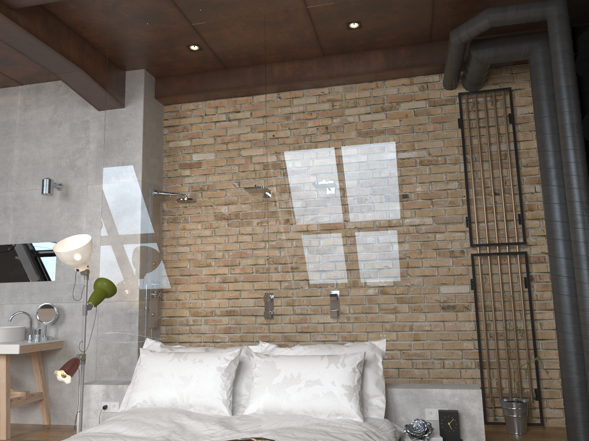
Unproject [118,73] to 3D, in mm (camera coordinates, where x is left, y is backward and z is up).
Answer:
(1498, -4334, 1254)

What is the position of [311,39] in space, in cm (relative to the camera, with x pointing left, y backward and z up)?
(-13, -399, 142)

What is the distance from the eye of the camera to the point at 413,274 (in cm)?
355

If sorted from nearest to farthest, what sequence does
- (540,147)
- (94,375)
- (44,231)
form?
(540,147)
(94,375)
(44,231)

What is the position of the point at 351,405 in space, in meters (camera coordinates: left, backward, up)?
(-0.32, -2.90, -1.06)

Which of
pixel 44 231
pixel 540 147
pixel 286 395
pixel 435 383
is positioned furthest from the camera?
pixel 44 231

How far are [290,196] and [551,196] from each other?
6.36ft

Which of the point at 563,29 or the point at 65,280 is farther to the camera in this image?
the point at 65,280

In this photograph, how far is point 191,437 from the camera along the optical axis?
8.70ft

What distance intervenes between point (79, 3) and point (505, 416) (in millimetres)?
4621

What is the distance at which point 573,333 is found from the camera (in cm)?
360

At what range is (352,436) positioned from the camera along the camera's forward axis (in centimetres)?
257

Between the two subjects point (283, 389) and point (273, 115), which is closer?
point (283, 389)

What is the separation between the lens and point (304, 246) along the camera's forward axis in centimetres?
375

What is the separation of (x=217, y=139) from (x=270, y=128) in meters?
0.44

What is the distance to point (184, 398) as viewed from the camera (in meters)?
3.12

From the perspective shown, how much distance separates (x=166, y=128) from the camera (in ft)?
13.6

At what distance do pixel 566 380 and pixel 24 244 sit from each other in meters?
4.88

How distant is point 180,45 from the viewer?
4240 mm

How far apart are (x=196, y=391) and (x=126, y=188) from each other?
184cm

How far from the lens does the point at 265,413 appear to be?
301 cm

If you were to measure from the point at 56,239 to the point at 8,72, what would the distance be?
172cm

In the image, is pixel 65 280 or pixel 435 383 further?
pixel 65 280
